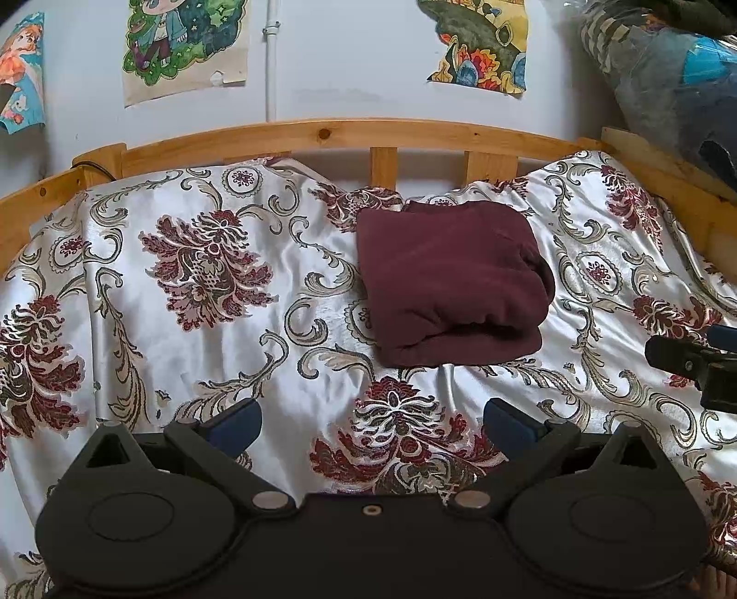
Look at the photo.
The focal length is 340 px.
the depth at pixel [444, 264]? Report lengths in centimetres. Approximately 37.3 cm.
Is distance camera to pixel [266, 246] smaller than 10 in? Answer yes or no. No.
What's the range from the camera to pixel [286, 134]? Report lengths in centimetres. The camera is 51.5 cm from pixel [286, 134].
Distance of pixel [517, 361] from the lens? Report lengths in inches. The camera is 12.8 in from pixel [517, 361].
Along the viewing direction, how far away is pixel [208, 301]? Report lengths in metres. Somewhere near 0.326 m.
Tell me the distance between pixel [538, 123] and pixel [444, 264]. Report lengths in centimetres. 56.7 cm or so.
